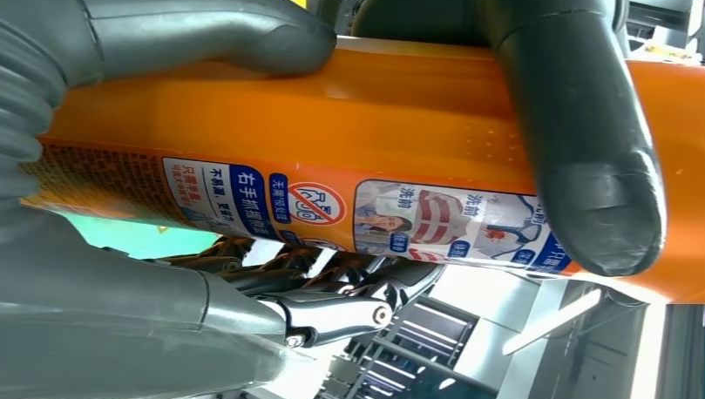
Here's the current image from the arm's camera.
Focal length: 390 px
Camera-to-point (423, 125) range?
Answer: Approx. 9.7 centimetres.
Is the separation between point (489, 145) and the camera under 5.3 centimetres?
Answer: Nope.
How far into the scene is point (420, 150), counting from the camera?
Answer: Approx. 9.8 centimetres.
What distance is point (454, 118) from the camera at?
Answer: Approx. 9.6 centimetres.
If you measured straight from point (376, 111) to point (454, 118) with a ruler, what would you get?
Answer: Approx. 1.9 centimetres.
